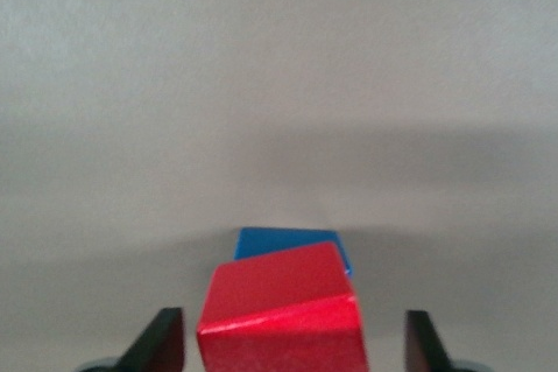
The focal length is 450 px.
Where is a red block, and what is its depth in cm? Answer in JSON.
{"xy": [281, 325], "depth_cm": 14.1}
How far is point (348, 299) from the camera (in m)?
0.143
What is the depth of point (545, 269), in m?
0.258
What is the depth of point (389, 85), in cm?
22.9
